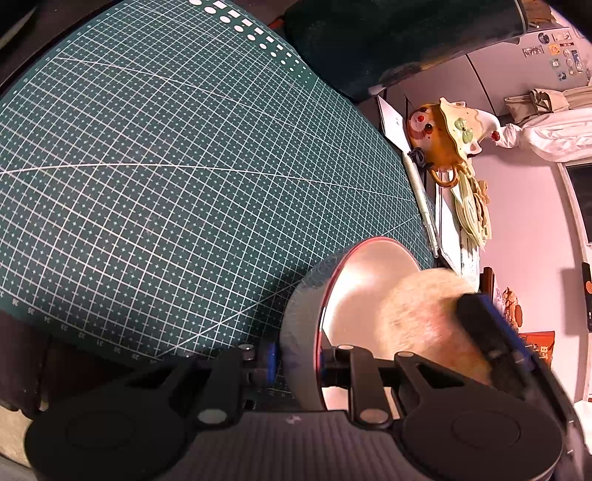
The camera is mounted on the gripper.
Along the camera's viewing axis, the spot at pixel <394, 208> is 11 inches out.
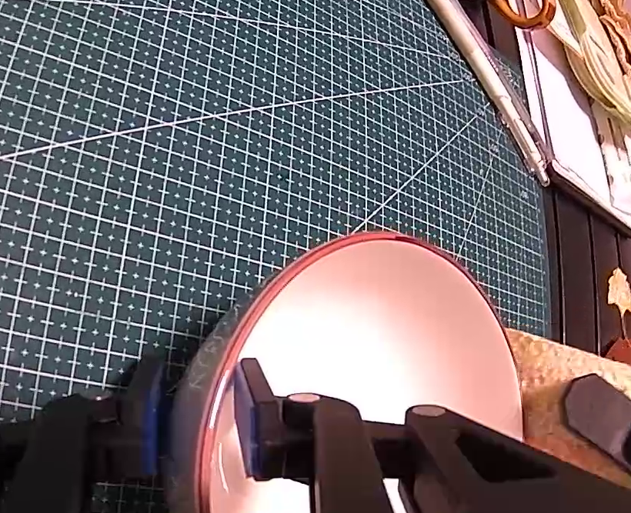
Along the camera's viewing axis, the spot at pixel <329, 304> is 7 inches out.
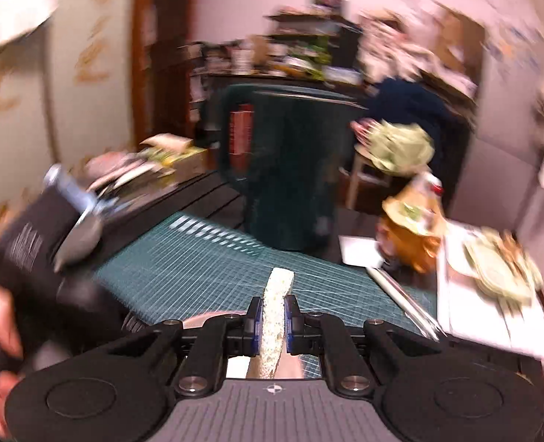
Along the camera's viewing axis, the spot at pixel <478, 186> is 51 inches out.
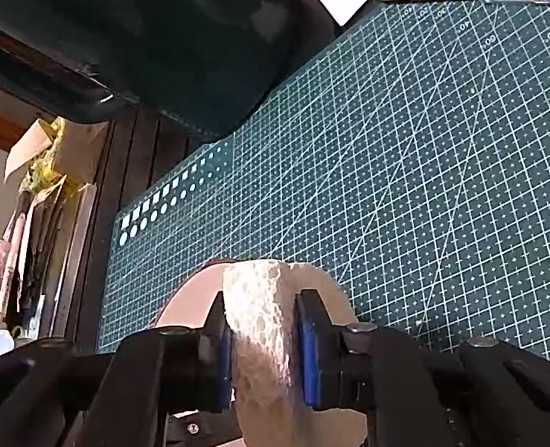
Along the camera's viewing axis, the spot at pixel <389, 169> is 11 inches out.
